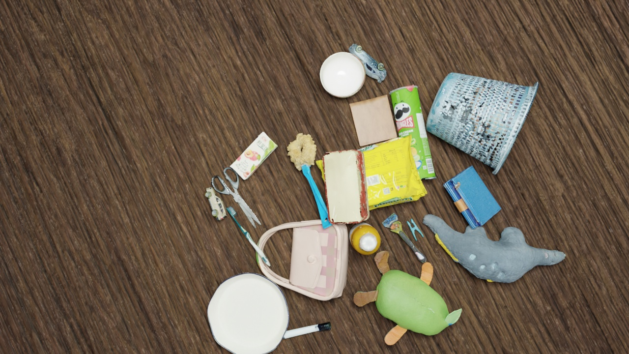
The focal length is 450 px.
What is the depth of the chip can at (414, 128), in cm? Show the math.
Edges: (403, 86), (422, 179)
Physical size across the view ~ 23.7 cm
Size in pixels = sqrt((422 - 403)**2 + (179 - 86)**2) = 95 px
Depth = focal length * physical size / size in pixels = 450 * 23.7 / 95 = 112.3 cm
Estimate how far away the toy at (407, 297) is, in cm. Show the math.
Edges: (378, 252), (433, 335)
Physical size across the view ~ 24.2 cm
Size in pixels = sqrt((433 - 378)**2 + (335 - 252)**2) = 100 px
Depth = focal length * physical size / size in pixels = 450 * 24.2 / 100 = 108.9 cm
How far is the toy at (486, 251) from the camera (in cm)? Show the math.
Edges: (435, 239), (564, 257)
Physical size across the view ~ 31.8 cm
Size in pixels = sqrt((564 - 435)**2 + (257 - 239)**2) = 130 px
Depth = focal length * physical size / size in pixels = 450 * 31.8 / 130 = 110.1 cm
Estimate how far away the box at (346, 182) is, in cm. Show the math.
Edges: (341, 150), (348, 224)
Physical size across the view ~ 17.0 cm
Size in pixels = sqrt((348 - 341)**2 + (224 - 150)**2) = 74 px
Depth = focal length * physical size / size in pixels = 450 * 17.0 / 74 = 103.4 cm
